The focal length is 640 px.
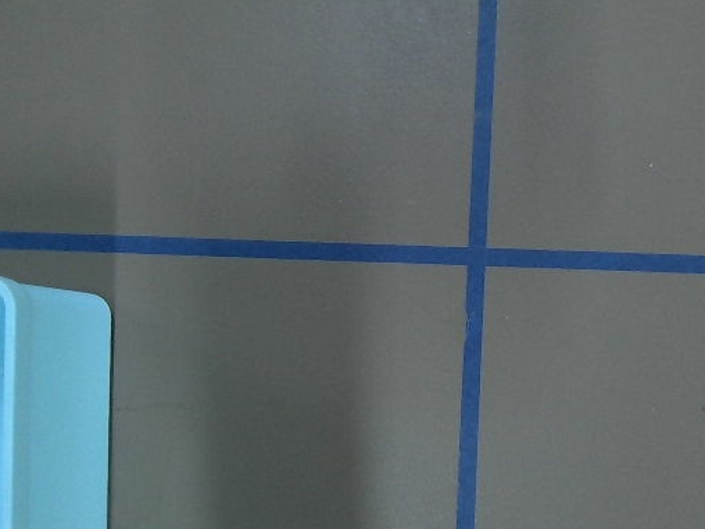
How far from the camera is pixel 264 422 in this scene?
369 millimetres

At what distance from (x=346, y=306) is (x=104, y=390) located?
145mm

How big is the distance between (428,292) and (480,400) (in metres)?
0.068

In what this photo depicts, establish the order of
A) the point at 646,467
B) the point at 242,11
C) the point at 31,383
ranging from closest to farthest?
the point at 31,383
the point at 646,467
the point at 242,11

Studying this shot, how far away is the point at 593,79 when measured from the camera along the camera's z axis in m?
0.357

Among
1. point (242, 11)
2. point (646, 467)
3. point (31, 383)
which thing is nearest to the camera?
point (31, 383)

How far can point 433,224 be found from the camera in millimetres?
363

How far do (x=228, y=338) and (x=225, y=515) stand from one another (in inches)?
4.05

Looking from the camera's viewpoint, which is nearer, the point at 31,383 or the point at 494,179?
the point at 31,383

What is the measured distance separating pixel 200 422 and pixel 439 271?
0.535 feet

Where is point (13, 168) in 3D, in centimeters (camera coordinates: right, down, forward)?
(-19.8, -5.6, 38.7)

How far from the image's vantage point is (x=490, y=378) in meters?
0.358

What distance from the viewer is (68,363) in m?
0.322

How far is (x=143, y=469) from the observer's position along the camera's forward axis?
14.75 inches

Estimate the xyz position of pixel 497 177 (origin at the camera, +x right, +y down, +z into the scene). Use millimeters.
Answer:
(82, -49, 360)

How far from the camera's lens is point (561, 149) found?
35.7 centimetres

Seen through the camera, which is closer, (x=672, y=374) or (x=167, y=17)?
(x=672, y=374)

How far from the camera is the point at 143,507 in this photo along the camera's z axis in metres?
0.374

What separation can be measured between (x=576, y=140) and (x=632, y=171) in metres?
0.035

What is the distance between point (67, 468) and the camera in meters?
0.322

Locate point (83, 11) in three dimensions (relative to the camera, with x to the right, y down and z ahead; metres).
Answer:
(-0.156, -0.147, 0.385)

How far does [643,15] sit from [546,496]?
276 mm

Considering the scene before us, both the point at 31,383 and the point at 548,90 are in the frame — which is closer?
the point at 31,383
